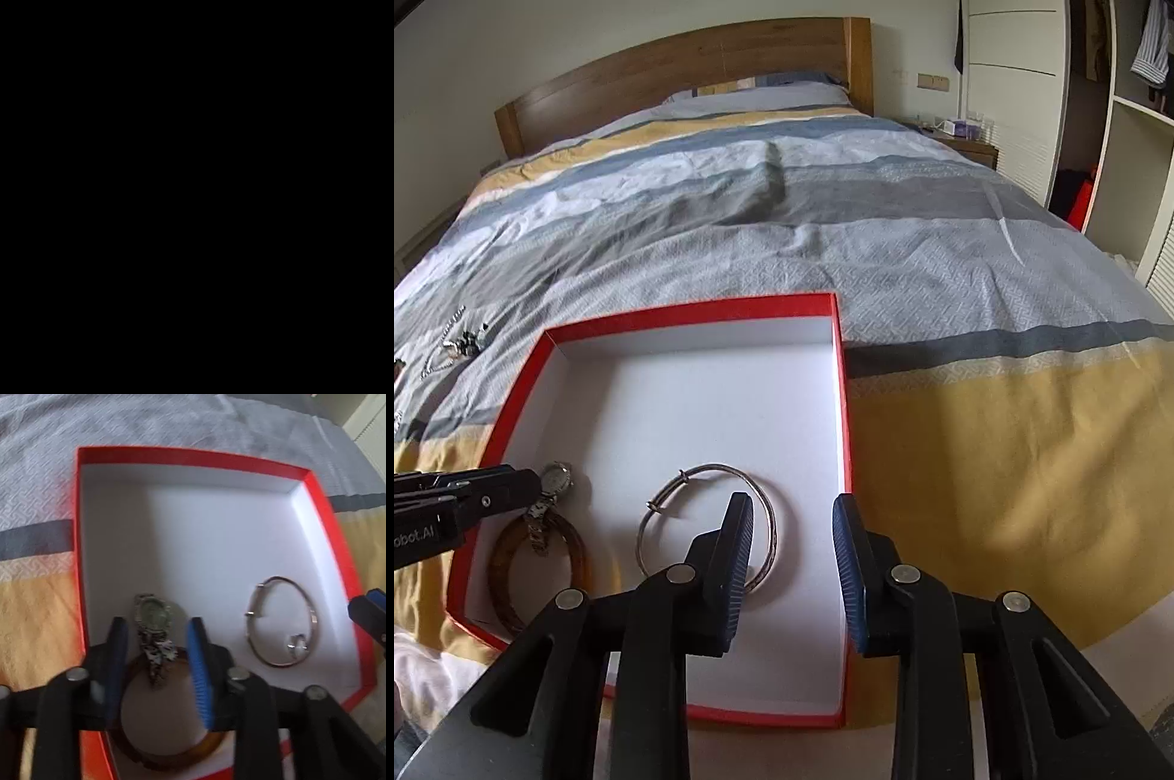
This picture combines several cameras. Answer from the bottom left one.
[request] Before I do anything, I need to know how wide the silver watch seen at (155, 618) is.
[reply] ~0.7 inches.
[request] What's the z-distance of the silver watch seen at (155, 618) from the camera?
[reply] ~5.9 inches.
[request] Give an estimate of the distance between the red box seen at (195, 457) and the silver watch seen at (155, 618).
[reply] ~4.5 inches.
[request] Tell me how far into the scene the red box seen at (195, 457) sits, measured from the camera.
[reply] ~7.0 inches.
